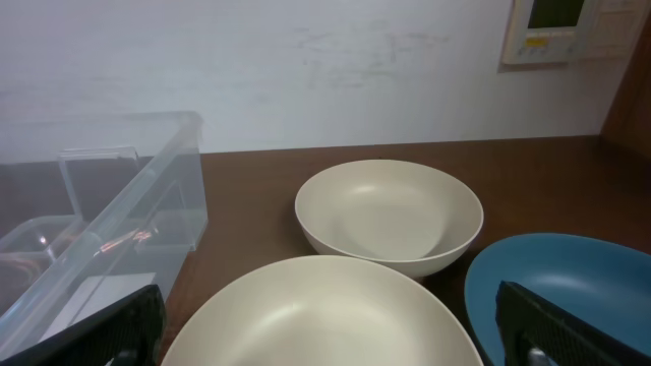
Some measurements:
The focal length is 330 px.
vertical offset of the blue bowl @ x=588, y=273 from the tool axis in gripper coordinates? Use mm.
down by 132
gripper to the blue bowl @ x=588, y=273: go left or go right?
right
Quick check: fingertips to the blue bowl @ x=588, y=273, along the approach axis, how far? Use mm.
170
